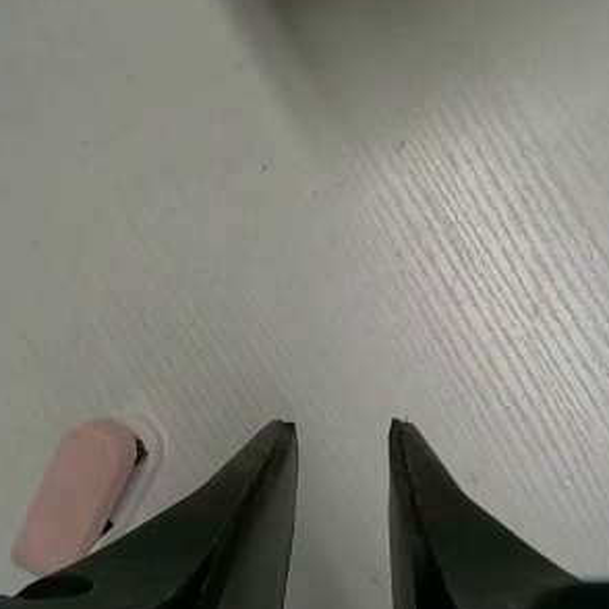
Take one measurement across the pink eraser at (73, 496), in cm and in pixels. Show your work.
Physical span ≈ 2.5 cm
Edge pixels: (43, 482), (110, 514)
Span in the image = √((110 − 43)² + (514 − 482)²) = 74 px
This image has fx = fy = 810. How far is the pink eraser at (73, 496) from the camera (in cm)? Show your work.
Distance = focal length × physical span ÷ span in the image = 810 × 2.5 ÷ 74 = 27.4 cm
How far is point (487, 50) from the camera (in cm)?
31.1
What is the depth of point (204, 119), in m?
0.315
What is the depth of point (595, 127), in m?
0.307
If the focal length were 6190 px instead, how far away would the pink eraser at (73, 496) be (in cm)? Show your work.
Distance = focal length × physical span ÷ span in the image = 6190 × 2.5 ÷ 74 = 209.1 cm
